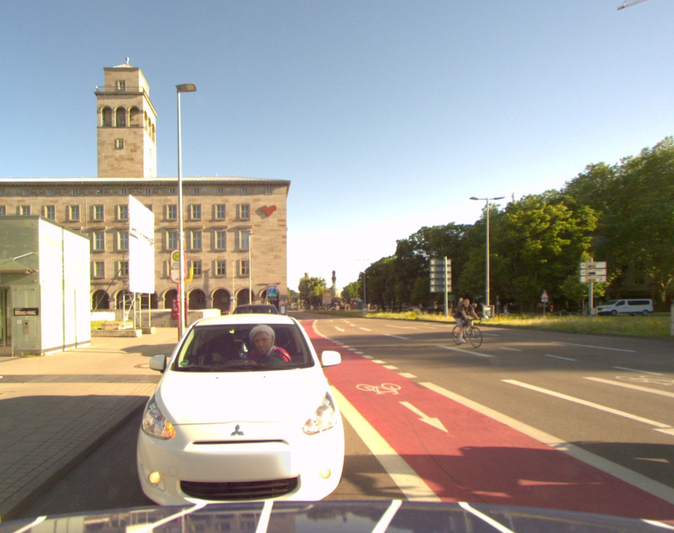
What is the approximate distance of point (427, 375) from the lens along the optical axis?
8980 mm

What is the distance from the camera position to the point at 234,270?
5425cm

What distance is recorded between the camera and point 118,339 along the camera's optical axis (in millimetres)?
16537

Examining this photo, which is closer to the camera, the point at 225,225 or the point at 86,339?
the point at 86,339

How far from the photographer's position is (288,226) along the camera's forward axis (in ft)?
186

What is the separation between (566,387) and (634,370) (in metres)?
2.79

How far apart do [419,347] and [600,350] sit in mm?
5160

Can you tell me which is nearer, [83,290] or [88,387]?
[88,387]

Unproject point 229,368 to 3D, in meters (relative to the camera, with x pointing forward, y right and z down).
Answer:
(4.39, -1.35, 1.24)

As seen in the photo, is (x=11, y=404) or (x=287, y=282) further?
(x=287, y=282)

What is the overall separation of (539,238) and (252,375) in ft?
203

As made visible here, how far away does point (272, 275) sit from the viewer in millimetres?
55469

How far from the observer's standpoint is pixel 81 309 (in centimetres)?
1234

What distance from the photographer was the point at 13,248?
9807 millimetres

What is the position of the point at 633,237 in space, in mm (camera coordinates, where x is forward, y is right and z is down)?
(62255, 40161, -3544)

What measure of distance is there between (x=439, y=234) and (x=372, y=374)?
252 ft

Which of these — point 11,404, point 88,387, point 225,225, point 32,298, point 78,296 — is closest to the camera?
point 11,404

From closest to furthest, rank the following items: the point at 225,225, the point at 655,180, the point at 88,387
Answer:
the point at 88,387 < the point at 225,225 < the point at 655,180

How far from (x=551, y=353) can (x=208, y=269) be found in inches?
1907

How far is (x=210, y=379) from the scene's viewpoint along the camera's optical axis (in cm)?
440

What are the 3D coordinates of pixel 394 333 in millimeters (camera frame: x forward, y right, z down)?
(20840, 2840, 3643)

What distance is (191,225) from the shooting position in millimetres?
53515

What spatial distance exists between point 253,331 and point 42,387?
18.5 feet
